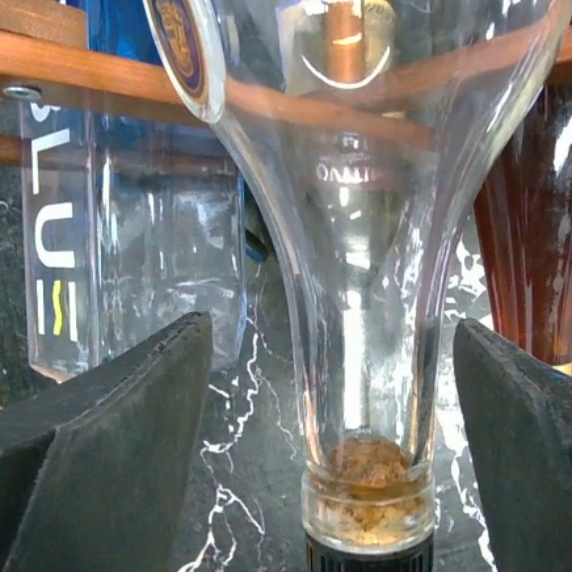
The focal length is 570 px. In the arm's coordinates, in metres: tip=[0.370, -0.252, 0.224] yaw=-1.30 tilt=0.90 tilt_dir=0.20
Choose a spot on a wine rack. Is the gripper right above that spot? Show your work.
Wine rack: at (3, 50)
Going straight down, the gripper lands at: (329, 330)
Error right in the picture ≈ -0.068 m
Error up in the picture ≈ 0.059 m
Picture right, in the arm's axes = (cos(yaw), sin(yaw)) = (cos(-1.30), sin(-1.30)) = (0.267, -0.964)
Picture up, in the arm's axes = (-sin(yaw), cos(yaw)) = (0.964, 0.267)
Move = error right × picture right + error up × picture up = -0.068 × (0.267, -0.964) + 0.059 × (0.964, 0.267) = (0.039, 0.081) m
Target = tip + move = (0.370, -0.252) + (0.039, 0.081) = (0.409, -0.171) m
Length of the move = √(0.039² + 0.081²) = 0.090 m
Lined up (within 0.02 m)? 0.090 ≥ 0.02, so no
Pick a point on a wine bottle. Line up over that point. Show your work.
Wine bottle: at (543, 194)
Going straight down, the gripper lands at: (329, 330)
Error right in the picture ≈ 0.079 m
Error up in the picture ≈ 0.042 m
Picture right, in the arm's axes = (cos(yaw), sin(yaw)) = (cos(-1.30), sin(-1.30)) = (0.267, -0.964)
Picture up, in the arm's axes = (-sin(yaw), cos(yaw)) = (0.964, 0.267)
Move = error right × picture right + error up × picture up = 0.079 × (0.267, -0.964) + 0.042 × (0.964, 0.267) = (0.062, -0.065) m
Target = tip + move = (0.370, -0.252) + (0.062, -0.065) = (0.432, -0.317) m
Length of the move = √(0.062² + (-0.065)²) = 0.090 m
Lined up before moving (within 0.02 m)? 0.090 ≥ 0.02, so no
